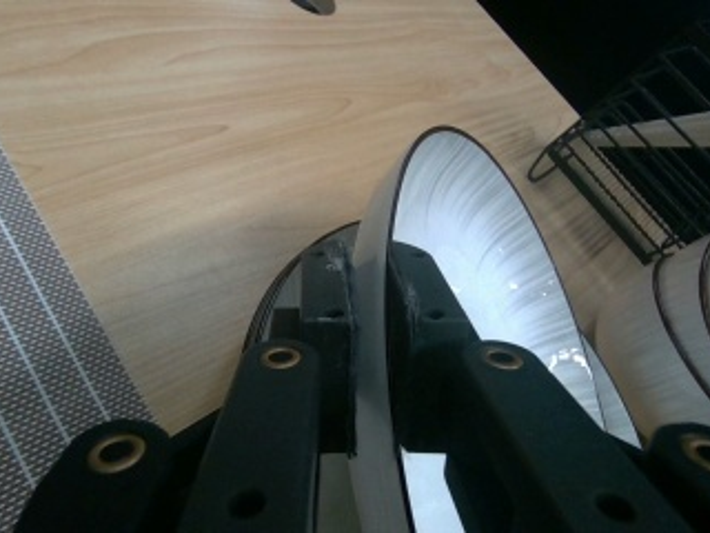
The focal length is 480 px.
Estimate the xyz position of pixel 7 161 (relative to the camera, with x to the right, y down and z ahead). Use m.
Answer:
(-0.134, -0.041, 0.174)

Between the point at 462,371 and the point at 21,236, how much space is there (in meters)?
0.165

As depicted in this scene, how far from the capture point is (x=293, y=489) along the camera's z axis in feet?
0.163

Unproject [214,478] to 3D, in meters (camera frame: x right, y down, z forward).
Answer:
(-0.015, 0.023, 0.050)

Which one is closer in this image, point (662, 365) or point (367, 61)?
point (662, 365)

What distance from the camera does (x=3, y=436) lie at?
0.133 m

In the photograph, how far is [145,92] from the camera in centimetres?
22.7

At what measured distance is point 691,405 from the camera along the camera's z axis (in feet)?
0.740

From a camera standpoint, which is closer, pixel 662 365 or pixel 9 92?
pixel 9 92

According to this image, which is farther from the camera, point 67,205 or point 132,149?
point 132,149

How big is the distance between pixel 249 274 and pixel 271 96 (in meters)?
0.121

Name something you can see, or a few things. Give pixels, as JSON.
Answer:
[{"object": "top plate", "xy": [480, 243]}]

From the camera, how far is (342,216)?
25.3 centimetres

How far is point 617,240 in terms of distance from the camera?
394 mm

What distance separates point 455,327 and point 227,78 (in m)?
0.231

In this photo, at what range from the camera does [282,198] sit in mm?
237

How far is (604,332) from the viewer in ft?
0.878

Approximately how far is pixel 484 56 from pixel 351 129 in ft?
0.748
